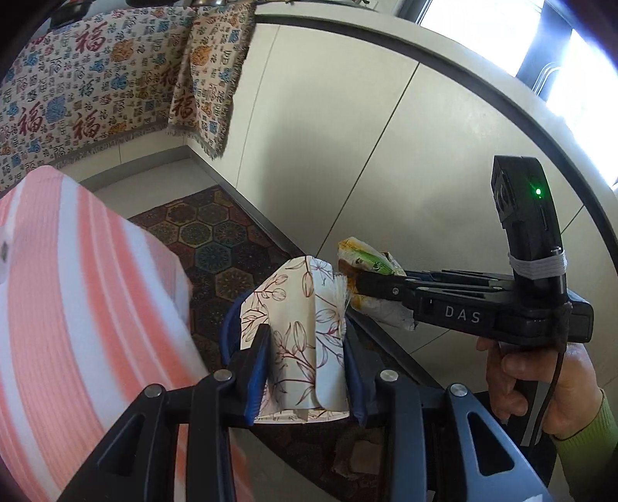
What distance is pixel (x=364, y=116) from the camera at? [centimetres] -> 41.4 centimetres
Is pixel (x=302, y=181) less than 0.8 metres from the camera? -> yes
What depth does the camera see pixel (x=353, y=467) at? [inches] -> 15.6 inches
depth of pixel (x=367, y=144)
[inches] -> 17.5 inches
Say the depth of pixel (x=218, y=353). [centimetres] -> 56.8 centimetres
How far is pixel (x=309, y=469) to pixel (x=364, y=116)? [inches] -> 33.2 inches
